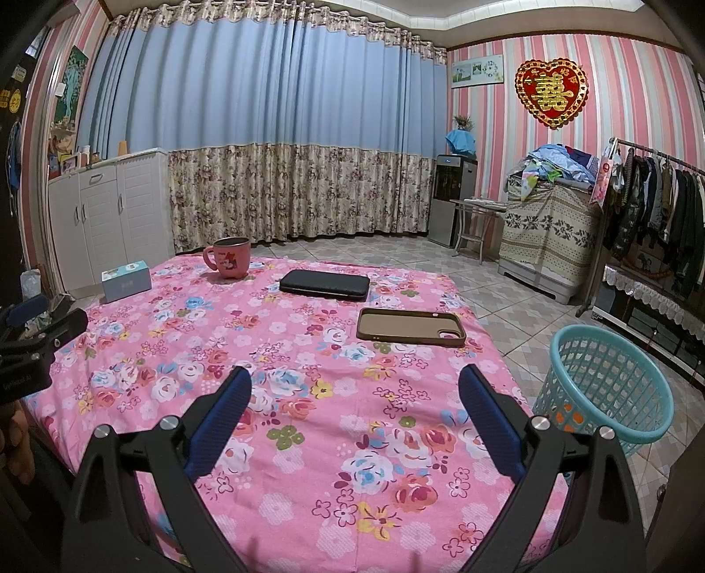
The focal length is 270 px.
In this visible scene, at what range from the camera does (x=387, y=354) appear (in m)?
0.318

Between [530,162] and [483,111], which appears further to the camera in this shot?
[483,111]

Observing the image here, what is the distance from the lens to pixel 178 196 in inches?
73.21

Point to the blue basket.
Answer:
(604,388)

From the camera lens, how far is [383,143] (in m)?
2.557

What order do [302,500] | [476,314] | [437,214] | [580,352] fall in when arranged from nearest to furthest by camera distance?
1. [302,500]
2. [580,352]
3. [476,314]
4. [437,214]

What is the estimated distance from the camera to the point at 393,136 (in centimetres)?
256.8

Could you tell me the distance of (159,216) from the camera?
1415 millimetres

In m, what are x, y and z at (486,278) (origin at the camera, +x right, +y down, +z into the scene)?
(1.066, -0.088, 2.000)

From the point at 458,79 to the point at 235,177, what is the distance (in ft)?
9.198

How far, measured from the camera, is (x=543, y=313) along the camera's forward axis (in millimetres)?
1467

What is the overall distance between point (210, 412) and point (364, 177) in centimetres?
284.7

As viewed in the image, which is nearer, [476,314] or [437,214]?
[476,314]

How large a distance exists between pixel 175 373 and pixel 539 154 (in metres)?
2.474

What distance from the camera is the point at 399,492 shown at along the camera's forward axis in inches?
6.11

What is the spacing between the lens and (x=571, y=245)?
147.8 centimetres

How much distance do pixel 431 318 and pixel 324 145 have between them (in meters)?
2.439

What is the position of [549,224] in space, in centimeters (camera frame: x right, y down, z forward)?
(146.7, -48.8, 160.0)
